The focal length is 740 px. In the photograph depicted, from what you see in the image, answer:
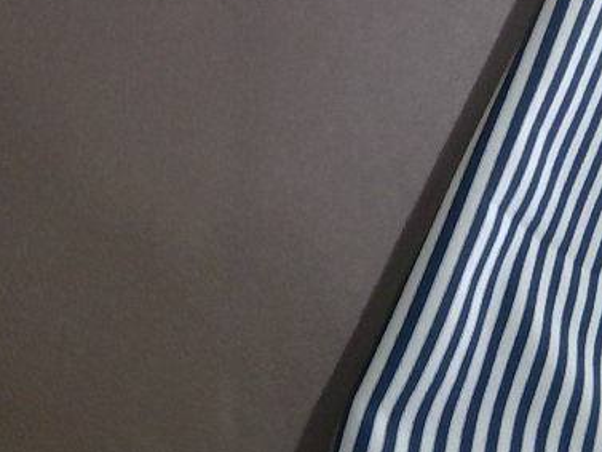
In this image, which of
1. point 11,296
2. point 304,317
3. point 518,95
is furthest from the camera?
point 518,95

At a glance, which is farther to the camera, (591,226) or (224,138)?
(591,226)

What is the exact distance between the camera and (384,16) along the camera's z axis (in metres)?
0.187

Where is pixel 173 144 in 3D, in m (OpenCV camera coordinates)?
(-0.029, -0.018, 0.167)

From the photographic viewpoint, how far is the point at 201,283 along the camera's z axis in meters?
0.169

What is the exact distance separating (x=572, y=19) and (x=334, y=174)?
86 millimetres

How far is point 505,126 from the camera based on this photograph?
19.8cm

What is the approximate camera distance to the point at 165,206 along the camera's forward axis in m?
0.166

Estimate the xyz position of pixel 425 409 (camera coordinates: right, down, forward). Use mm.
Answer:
(31, 45, 184)

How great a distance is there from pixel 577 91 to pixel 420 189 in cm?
5.8

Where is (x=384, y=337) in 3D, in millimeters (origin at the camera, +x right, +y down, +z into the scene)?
(20, 27, 183)

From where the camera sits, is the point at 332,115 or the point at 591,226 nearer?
the point at 332,115

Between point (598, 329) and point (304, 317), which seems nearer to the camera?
point (304, 317)

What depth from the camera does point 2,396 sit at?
15.3cm

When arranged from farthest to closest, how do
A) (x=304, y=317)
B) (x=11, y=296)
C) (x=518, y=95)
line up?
(x=518, y=95), (x=304, y=317), (x=11, y=296)

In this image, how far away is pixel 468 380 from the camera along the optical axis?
0.190m

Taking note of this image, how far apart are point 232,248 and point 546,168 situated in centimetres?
9.1

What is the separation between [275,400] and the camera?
174mm

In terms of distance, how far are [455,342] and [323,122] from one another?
0.212ft

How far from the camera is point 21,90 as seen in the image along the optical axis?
0.512 feet

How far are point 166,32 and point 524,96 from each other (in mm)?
97

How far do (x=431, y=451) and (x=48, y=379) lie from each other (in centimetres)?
9.3

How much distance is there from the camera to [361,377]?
0.595ft
